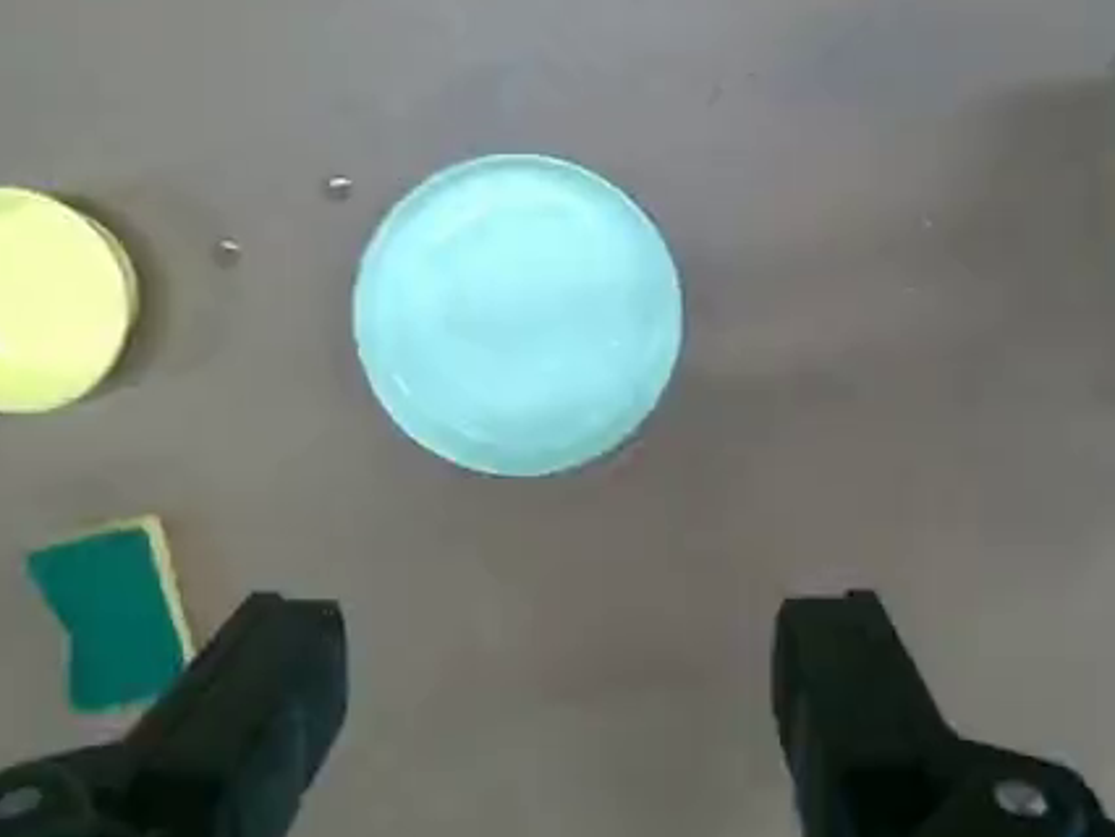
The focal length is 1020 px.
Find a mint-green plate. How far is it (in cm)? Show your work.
Location: (514, 283)
Opposite edges: (354, 315), (681, 315)
Span in the image = 681 - 354 = 327 px
Actual span: about 18.5 cm
Depth = focal length * actual span / span in the image = 1020 * 18.5 / 327 = 57.7 cm
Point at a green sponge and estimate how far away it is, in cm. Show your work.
Location: (108, 579)
Opposite edges: (67, 631), (177, 596)
Span in the image = sqrt((177 - 67)^2 + (631 - 596)^2) = 115 px
Actual span: about 6.7 cm
Depth = focal length * actual span / span in the image = 1020 * 6.7 / 115 = 59.4 cm
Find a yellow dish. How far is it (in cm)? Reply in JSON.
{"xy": [14, 299], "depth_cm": 56.5}
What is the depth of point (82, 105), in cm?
56.0
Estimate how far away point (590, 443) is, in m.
0.592
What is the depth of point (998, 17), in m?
0.585
